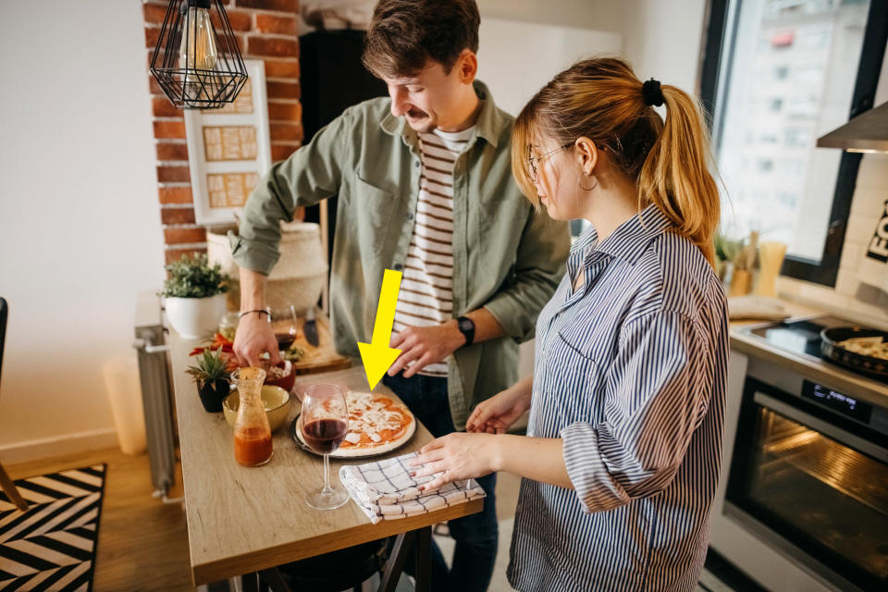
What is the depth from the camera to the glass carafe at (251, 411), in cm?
113.9
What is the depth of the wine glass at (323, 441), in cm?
106.2
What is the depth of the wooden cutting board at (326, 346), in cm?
185.7
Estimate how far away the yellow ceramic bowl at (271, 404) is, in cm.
128.2
